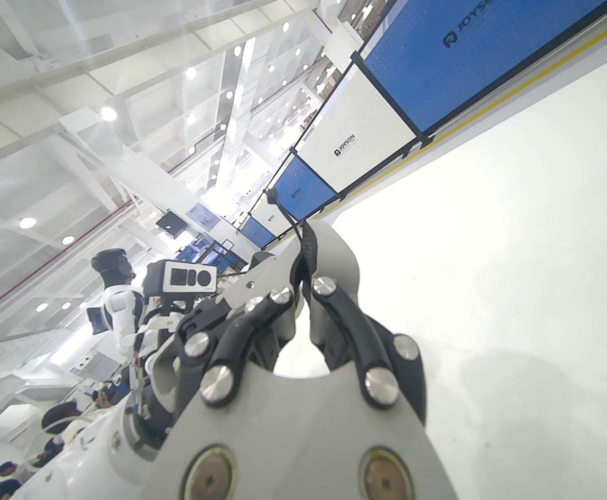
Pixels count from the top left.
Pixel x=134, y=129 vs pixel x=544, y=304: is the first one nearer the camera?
no
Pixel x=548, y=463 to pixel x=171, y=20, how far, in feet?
26.3ft
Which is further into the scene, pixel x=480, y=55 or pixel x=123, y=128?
pixel x=123, y=128
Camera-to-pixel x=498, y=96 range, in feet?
5.2ft
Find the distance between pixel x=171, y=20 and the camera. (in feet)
16.6ft
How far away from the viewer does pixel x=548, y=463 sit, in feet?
0.4ft
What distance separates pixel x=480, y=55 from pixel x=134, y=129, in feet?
23.2ft
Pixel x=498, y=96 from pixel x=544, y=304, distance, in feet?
7.2ft
